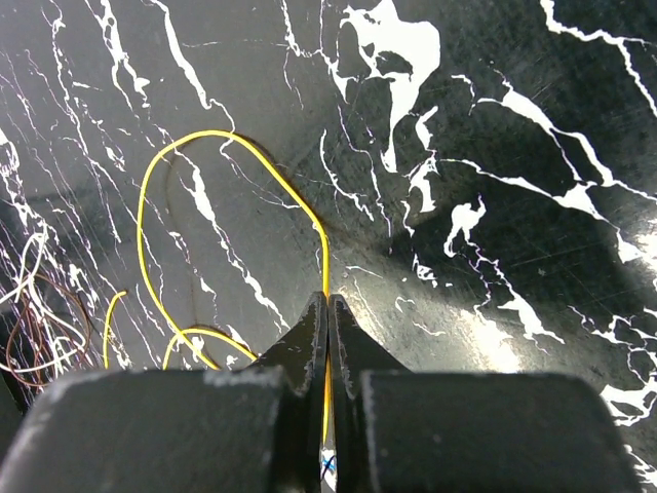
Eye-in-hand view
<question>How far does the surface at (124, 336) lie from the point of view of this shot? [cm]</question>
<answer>~30.9cm.</answer>
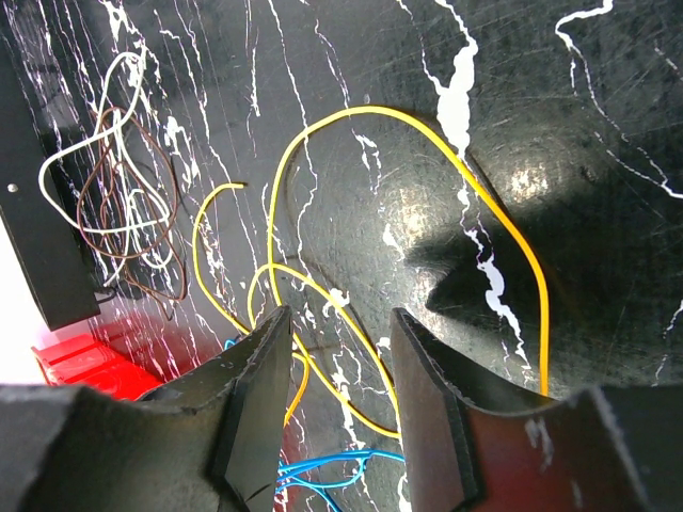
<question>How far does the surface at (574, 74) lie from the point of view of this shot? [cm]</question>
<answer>~9.7cm.</answer>
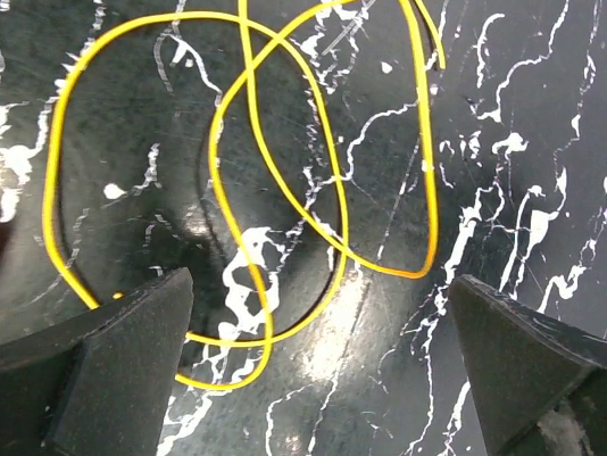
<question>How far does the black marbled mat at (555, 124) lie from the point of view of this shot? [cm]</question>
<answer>~23.3cm.</answer>
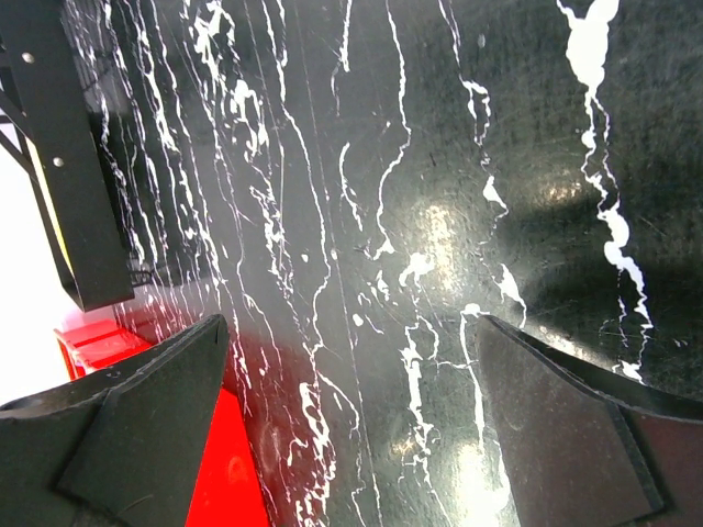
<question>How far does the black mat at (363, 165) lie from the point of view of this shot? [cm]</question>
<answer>~19.2cm.</answer>
